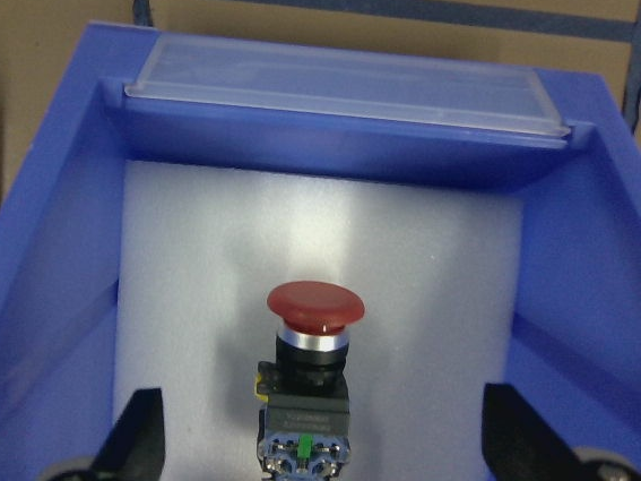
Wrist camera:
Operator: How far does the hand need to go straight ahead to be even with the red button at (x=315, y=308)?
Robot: roughly 41 millimeters
